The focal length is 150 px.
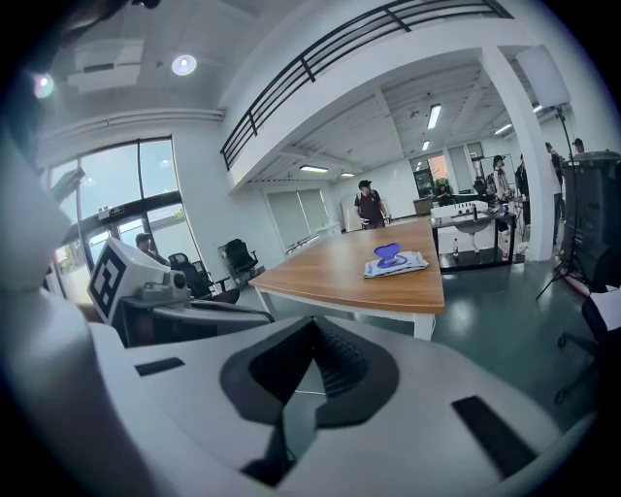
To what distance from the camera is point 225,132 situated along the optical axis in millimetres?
3229

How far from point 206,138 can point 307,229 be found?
4701 mm

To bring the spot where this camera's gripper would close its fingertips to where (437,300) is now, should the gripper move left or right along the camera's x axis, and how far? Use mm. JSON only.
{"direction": "right", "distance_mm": 316}

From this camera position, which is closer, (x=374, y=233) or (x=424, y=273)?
(x=424, y=273)

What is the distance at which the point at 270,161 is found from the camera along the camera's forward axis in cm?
326.0

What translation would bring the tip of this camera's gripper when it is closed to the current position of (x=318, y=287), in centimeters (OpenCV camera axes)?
(3.6, 12.2, 47.5)

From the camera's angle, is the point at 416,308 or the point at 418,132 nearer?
the point at 416,308

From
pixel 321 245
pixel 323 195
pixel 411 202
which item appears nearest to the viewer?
pixel 321 245

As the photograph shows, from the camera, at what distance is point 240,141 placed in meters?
2.886

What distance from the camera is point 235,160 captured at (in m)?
3.295

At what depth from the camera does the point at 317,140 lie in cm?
290.0

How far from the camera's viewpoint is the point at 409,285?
1.262 feet

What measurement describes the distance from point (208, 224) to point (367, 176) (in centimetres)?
628.7

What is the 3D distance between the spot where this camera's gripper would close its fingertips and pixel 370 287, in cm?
41.3

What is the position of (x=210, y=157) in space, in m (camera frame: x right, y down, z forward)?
(-2.803, -2.404, 3.226)

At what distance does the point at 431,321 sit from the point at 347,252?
61.0 centimetres

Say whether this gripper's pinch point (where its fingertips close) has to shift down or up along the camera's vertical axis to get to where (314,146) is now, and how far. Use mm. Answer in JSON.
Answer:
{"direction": "up", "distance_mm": 2433}

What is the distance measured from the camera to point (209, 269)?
3203 millimetres

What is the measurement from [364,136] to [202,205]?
4.420 m

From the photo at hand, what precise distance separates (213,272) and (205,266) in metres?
0.263

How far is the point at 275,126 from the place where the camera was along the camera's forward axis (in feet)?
6.857

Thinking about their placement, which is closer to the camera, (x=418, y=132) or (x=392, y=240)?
(x=392, y=240)

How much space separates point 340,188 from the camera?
6371mm

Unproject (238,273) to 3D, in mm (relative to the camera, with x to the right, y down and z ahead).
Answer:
(-1839, 719, 3422)

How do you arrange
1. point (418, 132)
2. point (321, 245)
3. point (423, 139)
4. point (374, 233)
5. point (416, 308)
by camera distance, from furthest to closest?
point (423, 139), point (418, 132), point (321, 245), point (374, 233), point (416, 308)

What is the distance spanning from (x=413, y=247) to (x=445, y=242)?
2.344 meters

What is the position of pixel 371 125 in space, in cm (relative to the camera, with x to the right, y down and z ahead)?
(130.2, -260.0, 255.4)
